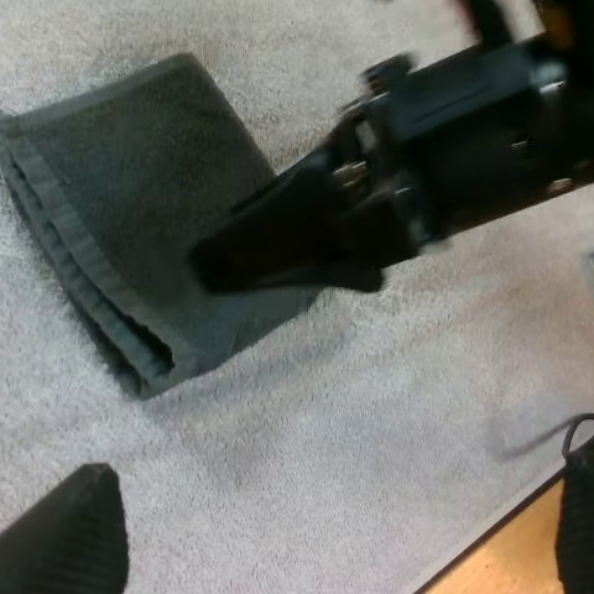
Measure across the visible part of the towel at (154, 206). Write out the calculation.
Real span ≈ 15.5 cm
Opposite edges: (89, 91), (237, 351)
Apparent span = √((237 - 89)² + (351 - 91)²) = 299 px
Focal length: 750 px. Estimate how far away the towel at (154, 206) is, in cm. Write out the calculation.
Depth = focal length · real span / apparent span = 750 · 15.5 / 299 = 38.9 cm
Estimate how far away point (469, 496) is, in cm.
47.8
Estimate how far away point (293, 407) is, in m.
0.426
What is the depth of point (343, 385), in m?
0.448
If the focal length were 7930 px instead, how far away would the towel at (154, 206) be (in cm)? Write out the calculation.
Depth = focal length · real span / apparent span = 7930 · 15.5 / 299 = 411.1 cm
